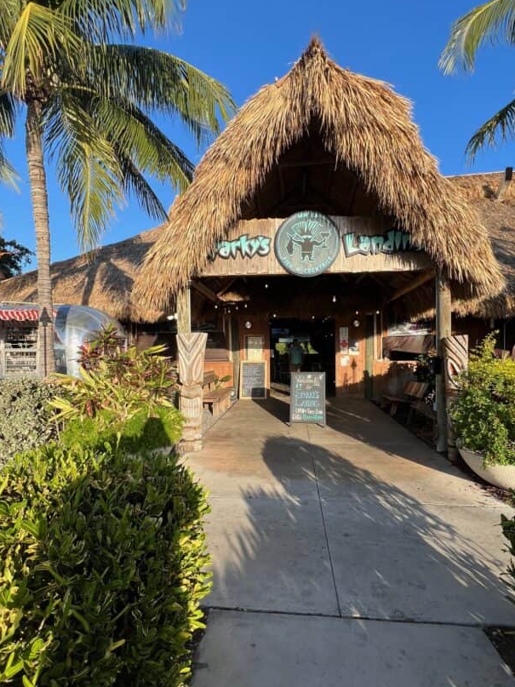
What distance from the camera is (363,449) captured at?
5.82m

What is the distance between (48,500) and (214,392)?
736 centimetres

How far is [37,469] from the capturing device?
5.94 ft

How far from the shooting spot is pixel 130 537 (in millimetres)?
1459

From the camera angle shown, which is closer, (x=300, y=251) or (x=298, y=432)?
(x=300, y=251)

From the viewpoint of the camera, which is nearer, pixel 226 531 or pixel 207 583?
pixel 207 583

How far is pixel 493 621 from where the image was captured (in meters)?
2.24

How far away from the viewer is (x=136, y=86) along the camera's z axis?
6.83m

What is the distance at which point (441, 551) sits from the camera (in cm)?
300

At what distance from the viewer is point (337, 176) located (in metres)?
7.61

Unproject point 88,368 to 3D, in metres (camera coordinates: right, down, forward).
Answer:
(-2.62, 0.39, 5.80)

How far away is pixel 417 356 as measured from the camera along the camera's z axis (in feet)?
29.9

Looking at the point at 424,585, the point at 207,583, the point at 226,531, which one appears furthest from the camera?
the point at 226,531

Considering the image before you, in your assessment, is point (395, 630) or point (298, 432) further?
point (298, 432)

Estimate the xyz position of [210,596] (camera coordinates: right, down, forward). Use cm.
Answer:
(-31, 167, 243)

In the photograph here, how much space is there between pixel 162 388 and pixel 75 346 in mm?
5674

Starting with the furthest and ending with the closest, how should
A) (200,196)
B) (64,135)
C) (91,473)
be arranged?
(64,135), (200,196), (91,473)

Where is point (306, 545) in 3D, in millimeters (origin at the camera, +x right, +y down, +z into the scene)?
(403, 1663, 3052)

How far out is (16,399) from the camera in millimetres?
4571

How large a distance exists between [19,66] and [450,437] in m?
7.63

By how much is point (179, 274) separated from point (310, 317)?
5931 mm

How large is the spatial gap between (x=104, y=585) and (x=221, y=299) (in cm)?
877

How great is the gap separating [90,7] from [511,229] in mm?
13137
